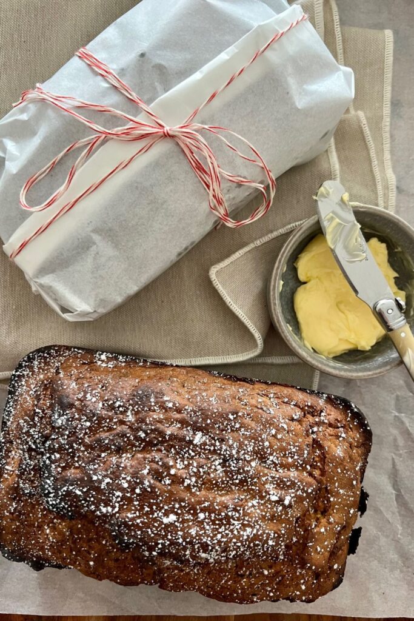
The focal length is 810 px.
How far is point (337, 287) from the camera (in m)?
0.507
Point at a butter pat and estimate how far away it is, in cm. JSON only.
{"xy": [336, 302], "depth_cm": 50.7}
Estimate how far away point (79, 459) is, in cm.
46.1
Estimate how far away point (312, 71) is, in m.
0.474
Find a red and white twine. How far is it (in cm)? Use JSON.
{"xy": [151, 139], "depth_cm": 45.8}
